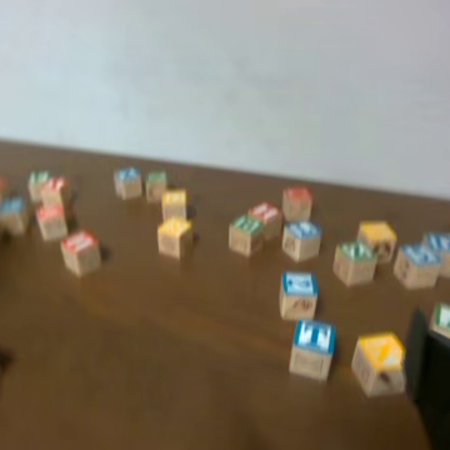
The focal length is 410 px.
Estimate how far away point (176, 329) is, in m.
0.365
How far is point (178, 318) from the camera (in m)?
0.377
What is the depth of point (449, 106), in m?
0.497
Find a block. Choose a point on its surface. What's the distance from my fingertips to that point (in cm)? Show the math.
Where the fingertips would meet: at (194, 371), depth ≈ 9.5 cm
Block: at (314, 336), depth ≈ 31.2 cm
Forward = object depth - fingertip depth = 31.2 - 9.5 = 21.7 cm
Right of the fingertips ≈ 9.2 cm
Down from the fingertips ≈ 5.3 cm
Total distance = √(forward² + right² + down²) = √(21.7² + 9.2² + 5.3²) = 24.2 cm
